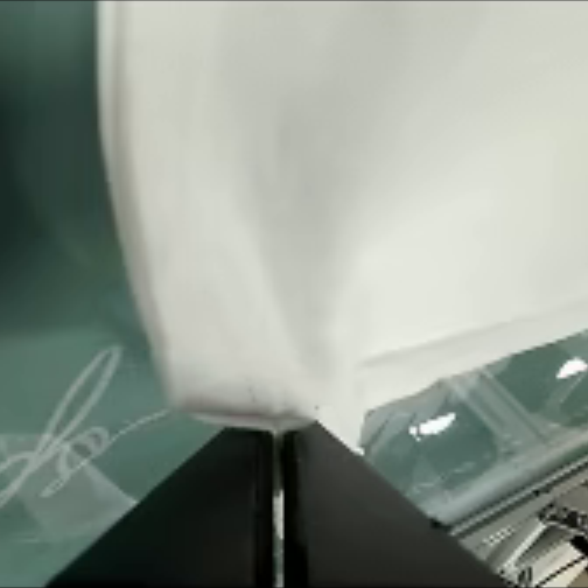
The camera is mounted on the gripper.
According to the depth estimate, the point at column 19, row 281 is 0.15 m from the camera.
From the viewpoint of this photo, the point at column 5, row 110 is 0.12 m away.
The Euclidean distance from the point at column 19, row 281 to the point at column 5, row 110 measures 0.04 m.
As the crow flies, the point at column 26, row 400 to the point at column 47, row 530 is 0.06 m.
